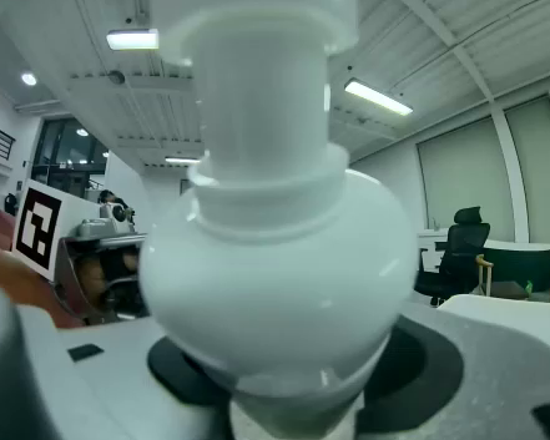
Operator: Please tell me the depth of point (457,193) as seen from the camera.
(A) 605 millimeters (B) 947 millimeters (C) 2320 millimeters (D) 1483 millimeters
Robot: C
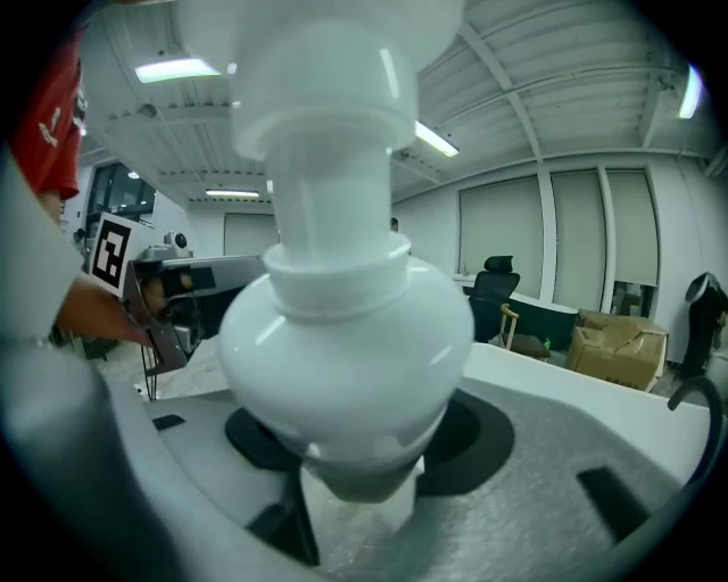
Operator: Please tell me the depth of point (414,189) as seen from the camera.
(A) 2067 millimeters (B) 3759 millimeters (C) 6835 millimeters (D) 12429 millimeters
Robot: B
